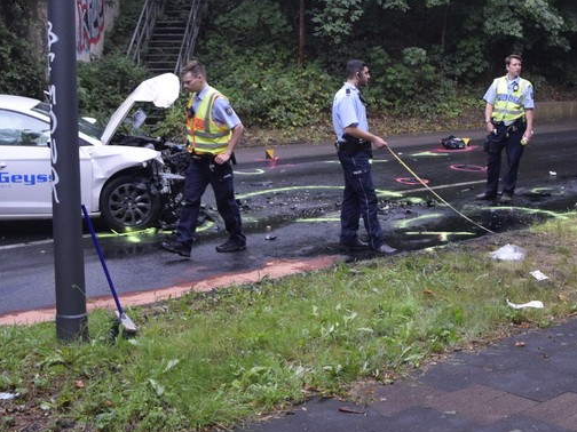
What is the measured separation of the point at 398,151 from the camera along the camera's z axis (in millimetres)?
18261

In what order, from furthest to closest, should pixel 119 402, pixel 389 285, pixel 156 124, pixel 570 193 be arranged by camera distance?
pixel 156 124 → pixel 570 193 → pixel 389 285 → pixel 119 402

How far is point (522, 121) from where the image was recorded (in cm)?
1129

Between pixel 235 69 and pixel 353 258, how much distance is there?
582 inches

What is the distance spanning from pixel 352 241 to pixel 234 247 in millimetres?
1187

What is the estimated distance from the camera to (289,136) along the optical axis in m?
20.3

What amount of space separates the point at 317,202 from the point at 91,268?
403 centimetres

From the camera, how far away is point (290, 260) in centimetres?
869

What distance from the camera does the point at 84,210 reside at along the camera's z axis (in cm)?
575

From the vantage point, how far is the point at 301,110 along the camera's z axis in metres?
21.3

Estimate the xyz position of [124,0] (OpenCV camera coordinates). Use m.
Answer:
(-4.62, -6.11, 25.75)

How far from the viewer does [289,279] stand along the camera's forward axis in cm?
744

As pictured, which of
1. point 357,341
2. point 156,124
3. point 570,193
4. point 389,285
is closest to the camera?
point 357,341

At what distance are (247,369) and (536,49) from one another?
2535 centimetres

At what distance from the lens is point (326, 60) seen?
2393 centimetres

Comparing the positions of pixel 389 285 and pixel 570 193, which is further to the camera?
pixel 570 193

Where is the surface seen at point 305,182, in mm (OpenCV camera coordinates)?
(261, -518, 13750)

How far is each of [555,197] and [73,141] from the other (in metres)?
8.27

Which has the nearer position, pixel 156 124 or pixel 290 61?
pixel 156 124

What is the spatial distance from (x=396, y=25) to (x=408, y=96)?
8.69 ft

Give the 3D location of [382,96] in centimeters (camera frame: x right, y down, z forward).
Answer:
(248, -315, 2338)

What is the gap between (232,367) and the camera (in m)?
5.08

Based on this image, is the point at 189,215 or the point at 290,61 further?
the point at 290,61
